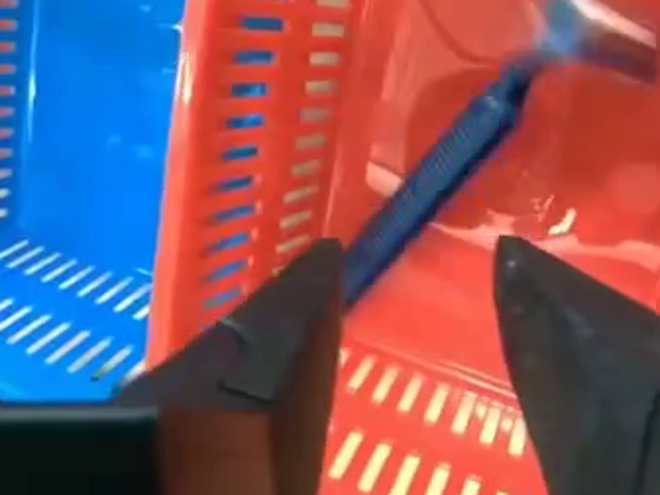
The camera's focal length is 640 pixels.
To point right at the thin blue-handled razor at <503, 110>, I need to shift two centimetres right and one centimetre up.
